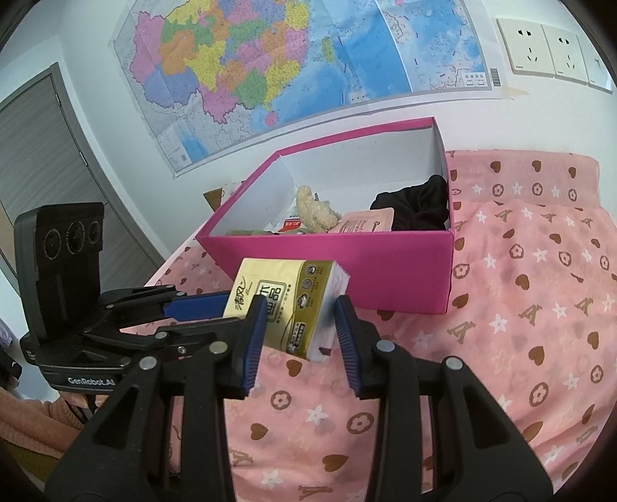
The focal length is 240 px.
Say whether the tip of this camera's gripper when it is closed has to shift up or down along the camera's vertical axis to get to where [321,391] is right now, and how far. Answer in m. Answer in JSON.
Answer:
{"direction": "down", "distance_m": 0.096}

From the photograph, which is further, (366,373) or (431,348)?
(431,348)

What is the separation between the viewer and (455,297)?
19.3 cm

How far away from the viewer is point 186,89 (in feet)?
1.511

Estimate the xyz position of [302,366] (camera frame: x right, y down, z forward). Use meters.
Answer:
(0.003, 0.121, 0.210)

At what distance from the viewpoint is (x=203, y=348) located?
0.246 feet

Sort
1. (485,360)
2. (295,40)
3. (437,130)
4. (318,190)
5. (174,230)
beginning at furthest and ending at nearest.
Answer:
(174,230)
(318,190)
(295,40)
(437,130)
(485,360)

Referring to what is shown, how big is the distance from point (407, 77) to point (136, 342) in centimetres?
41.9

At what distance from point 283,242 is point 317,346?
111mm

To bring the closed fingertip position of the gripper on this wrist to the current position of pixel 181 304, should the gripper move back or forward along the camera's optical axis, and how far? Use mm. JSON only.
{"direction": "forward", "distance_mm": 24}

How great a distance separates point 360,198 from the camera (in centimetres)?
38.2

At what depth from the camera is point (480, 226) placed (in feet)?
0.758

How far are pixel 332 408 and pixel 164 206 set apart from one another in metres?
1.091

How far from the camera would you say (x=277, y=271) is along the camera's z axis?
0.135m

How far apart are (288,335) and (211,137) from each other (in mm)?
576

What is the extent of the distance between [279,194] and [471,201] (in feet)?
1.076

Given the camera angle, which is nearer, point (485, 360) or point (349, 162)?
point (485, 360)

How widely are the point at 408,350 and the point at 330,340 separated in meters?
0.106

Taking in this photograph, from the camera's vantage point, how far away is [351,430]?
142 mm

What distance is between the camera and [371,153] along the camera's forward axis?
351mm

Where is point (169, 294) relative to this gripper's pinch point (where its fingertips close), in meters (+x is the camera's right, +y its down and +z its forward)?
(-0.101, 0.003, 0.031)

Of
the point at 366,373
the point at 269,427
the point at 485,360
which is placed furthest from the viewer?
the point at 269,427

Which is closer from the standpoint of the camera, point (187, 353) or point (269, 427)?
point (187, 353)

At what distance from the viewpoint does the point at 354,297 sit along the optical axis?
0.227 meters

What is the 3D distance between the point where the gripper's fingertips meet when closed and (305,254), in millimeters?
82

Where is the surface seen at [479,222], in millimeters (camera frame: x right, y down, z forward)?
(227, -25, 235)

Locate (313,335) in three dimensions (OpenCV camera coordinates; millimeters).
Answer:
(7, 45, 109)
